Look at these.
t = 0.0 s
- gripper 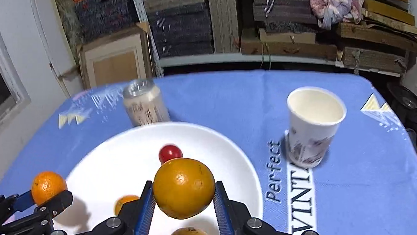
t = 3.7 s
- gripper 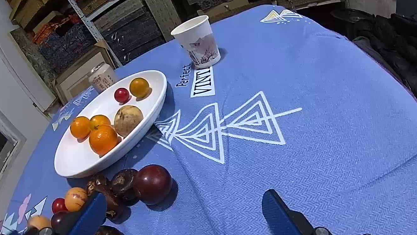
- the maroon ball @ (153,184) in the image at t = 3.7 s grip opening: 3.6cm
